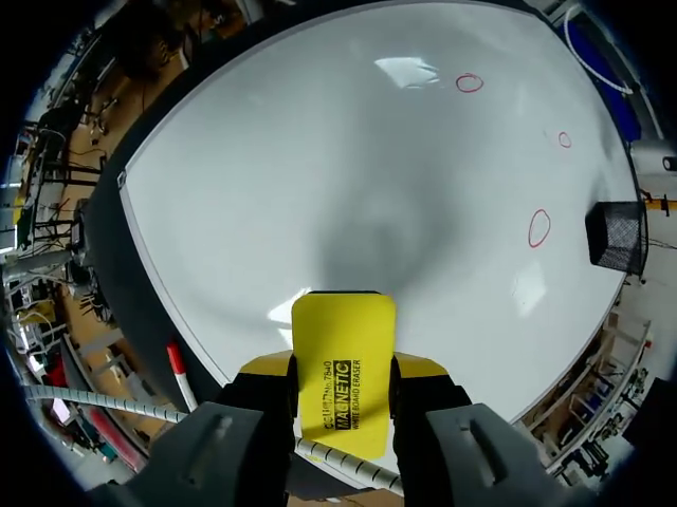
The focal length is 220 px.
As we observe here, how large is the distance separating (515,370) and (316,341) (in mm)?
248

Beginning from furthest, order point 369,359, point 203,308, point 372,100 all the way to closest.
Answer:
point 203,308 → point 372,100 → point 369,359

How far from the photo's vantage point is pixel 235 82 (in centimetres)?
14.5

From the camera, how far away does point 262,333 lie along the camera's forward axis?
6.84 inches

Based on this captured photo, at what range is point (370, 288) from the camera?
16.7 centimetres

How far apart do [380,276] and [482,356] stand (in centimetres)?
13.9

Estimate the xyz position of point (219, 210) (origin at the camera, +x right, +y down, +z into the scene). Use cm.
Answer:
(-10.3, -4.0, 16.1)

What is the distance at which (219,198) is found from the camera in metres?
0.16

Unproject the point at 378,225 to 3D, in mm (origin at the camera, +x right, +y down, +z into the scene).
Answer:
(25, -24, 161)

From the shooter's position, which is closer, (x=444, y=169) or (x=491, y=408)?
(x=444, y=169)

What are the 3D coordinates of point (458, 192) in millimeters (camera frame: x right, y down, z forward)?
(92, -53, 156)

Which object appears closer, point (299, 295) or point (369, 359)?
point (369, 359)

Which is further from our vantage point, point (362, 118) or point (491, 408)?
point (491, 408)

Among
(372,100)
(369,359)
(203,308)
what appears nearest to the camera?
(369,359)

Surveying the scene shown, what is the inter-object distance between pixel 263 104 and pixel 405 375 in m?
0.21

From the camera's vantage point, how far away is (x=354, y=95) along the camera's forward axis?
5.81 inches

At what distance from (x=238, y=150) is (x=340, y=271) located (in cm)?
13.1

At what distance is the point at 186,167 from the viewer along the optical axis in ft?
0.51

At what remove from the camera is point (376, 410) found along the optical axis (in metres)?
0.09

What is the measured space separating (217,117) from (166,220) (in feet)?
0.35

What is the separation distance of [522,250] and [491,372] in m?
0.13

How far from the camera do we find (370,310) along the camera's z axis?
94mm

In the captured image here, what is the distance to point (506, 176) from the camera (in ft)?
0.50
